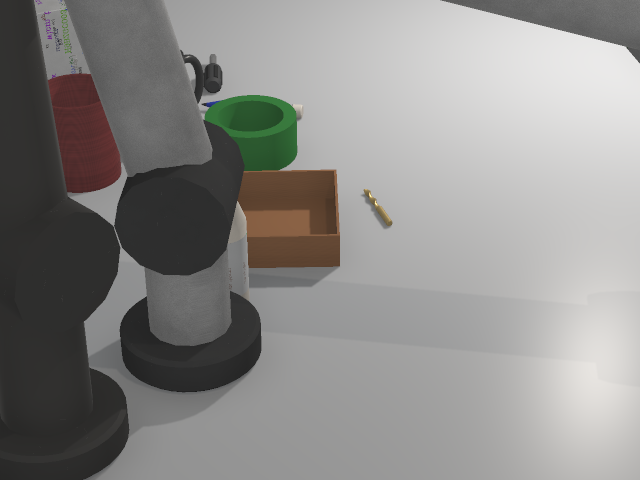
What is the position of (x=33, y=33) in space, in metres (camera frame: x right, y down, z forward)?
(-0.208, -0.150, 1.108)

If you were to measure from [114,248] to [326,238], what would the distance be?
1.197 ft

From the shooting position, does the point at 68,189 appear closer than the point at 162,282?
No

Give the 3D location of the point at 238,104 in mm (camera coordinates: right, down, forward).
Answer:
(-95, -158, 1772)

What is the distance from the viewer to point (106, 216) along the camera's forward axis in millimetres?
1650

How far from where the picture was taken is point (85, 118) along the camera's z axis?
1.647m

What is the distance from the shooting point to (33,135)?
113.7cm

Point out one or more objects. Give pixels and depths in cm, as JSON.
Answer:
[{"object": "tray", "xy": [291, 218], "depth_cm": 163.6}, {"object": "mug", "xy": [83, 134], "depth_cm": 165.6}]

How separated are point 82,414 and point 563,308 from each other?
491 mm

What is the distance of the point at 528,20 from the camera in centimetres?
118.5

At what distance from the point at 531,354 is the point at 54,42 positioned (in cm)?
66.3

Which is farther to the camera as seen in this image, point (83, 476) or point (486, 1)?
point (83, 476)

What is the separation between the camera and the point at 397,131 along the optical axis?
5.929ft

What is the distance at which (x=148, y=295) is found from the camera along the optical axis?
1.385 m

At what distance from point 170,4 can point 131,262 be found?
2.168 feet

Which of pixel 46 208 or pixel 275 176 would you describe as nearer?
pixel 46 208

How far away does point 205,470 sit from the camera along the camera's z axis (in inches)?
51.03

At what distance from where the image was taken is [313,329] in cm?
146.8
